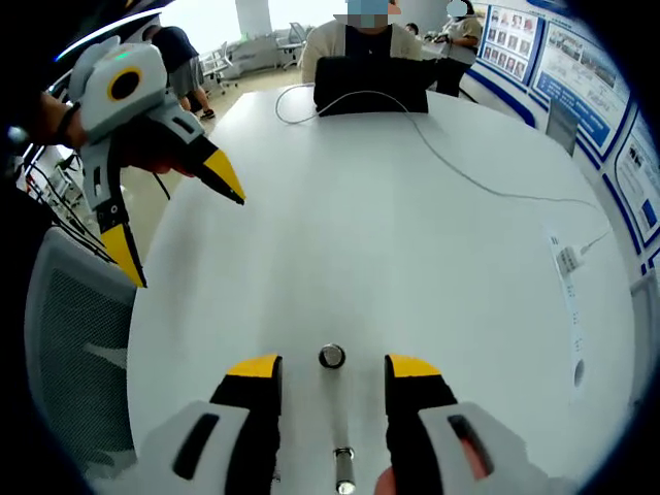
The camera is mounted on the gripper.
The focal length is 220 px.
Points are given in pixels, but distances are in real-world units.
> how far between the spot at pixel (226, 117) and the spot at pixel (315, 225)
About 38.3 centimeters.
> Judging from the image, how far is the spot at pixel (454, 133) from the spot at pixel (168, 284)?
About 50.0 centimeters.
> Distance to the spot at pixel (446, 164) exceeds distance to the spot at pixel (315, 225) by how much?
About 4.7 centimeters.
